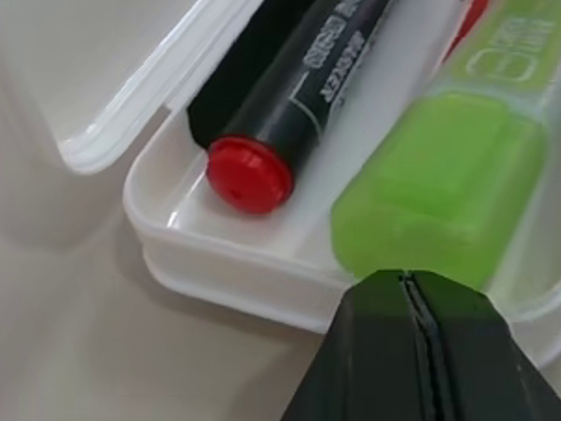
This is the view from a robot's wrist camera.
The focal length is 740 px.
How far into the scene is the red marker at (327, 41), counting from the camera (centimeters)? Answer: About 16.1 centimeters
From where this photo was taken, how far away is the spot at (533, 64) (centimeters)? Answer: About 13.7 centimeters
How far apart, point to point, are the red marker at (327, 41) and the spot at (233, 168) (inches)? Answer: About 1.5 inches
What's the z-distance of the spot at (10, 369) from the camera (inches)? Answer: About 5.7 inches
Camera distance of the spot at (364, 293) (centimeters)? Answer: About 9.4 centimeters
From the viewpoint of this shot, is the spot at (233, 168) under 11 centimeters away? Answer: No
